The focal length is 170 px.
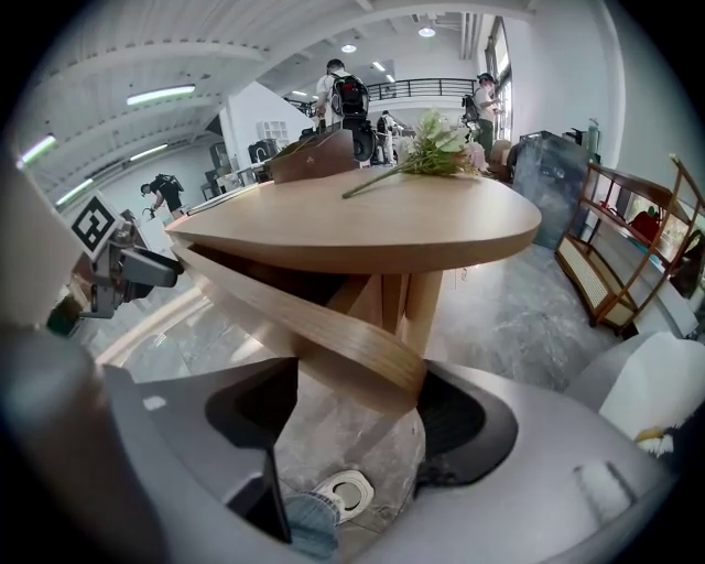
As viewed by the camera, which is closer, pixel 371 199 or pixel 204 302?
pixel 371 199

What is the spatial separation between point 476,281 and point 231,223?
839mm

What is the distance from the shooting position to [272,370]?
63 millimetres

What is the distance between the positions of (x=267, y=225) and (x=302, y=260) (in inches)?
2.32

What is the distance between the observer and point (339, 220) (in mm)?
91

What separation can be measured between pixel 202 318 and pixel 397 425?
91.7cm

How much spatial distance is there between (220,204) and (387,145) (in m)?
4.764

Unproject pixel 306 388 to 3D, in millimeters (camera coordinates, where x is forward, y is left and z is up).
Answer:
(406, 135, -302)

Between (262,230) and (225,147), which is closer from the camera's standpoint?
(262,230)

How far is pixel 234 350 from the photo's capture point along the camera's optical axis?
1.646 ft

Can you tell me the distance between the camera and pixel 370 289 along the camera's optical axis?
0.368 feet

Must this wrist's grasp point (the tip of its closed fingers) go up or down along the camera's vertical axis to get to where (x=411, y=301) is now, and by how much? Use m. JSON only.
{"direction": "up", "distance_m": 0.032}

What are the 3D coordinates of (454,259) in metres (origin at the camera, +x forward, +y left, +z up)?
(0.066, -0.043, 0.009)

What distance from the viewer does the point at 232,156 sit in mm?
2933

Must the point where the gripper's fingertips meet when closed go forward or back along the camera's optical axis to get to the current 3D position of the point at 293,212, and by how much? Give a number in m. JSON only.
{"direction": "forward", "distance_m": 0.025}

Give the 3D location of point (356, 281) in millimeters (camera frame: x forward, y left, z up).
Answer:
(104, -1, -1)

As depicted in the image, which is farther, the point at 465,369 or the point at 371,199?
the point at 371,199

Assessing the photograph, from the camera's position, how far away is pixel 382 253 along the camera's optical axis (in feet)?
0.218

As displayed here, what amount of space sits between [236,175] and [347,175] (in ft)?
14.125

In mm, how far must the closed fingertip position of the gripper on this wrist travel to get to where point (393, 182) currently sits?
202

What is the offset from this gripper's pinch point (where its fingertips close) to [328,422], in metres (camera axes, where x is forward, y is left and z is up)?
(0.227, 0.058, -0.299)

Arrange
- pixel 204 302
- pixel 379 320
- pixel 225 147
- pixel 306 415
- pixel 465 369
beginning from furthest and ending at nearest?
pixel 225 147 > pixel 204 302 > pixel 306 415 > pixel 379 320 > pixel 465 369

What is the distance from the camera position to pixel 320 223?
9.3 cm

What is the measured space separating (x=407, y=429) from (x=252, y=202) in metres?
0.524

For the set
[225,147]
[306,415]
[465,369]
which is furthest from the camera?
[225,147]

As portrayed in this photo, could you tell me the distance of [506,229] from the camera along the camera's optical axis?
2.72 inches

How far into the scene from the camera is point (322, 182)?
0.263 metres
